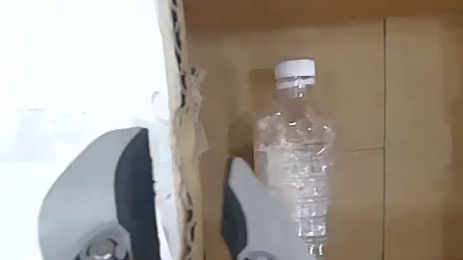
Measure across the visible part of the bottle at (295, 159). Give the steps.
Real size ~ 6.3 cm
Edges: (254, 157), (332, 162)
Size in the image = sqrt((332 - 254)**2 + (162 - 157)**2) = 78 px
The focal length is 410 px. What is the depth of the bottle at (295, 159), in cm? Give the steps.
Distance from the camera = focal length * real size / size in the image = 410 * 6.3 / 78 = 33.1 cm
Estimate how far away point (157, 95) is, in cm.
32.7
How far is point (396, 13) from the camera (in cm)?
32.2
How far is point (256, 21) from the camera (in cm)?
30.0
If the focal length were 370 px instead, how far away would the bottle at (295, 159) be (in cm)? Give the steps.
Distance from the camera = focal length * real size / size in the image = 370 * 6.3 / 78 = 29.9 cm
